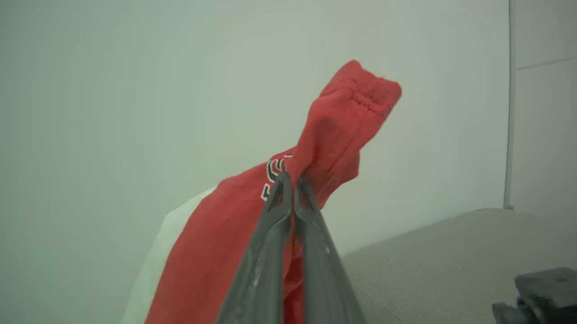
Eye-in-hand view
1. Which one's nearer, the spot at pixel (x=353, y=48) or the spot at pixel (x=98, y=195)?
the spot at pixel (x=98, y=195)
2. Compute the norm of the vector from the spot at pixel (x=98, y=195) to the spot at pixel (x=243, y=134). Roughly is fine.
359 mm
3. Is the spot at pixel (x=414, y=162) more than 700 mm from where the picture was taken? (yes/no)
yes
